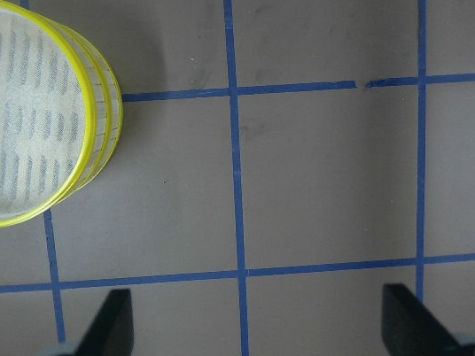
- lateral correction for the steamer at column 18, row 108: left
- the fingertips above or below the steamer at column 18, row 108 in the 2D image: below
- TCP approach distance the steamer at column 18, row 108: 10.4 inches
